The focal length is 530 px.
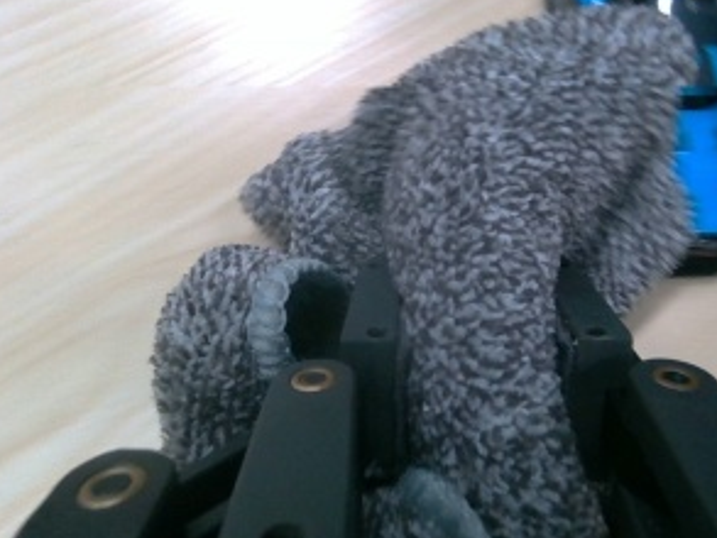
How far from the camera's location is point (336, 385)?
69 mm

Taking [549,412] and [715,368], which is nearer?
[549,412]

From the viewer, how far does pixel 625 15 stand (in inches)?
3.38

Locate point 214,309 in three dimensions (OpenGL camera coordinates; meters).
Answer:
(-0.022, -0.006, -0.084)

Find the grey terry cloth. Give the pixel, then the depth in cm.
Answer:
(507, 199), 7.6 cm

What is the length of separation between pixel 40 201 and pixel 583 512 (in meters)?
0.148

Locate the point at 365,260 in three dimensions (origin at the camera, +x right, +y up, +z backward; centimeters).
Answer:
(0.2, 0.2, -9.5)

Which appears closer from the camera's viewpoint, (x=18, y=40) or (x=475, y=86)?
(x=475, y=86)

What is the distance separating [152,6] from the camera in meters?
0.175

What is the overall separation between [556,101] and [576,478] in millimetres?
56

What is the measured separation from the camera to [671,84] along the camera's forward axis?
0.083 meters

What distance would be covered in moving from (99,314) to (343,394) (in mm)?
89

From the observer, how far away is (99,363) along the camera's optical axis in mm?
129

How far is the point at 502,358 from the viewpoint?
69mm

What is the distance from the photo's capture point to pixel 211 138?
15.1 centimetres

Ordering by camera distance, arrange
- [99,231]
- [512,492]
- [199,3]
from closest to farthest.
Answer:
[512,492], [99,231], [199,3]

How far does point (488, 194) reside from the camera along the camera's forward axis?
76mm
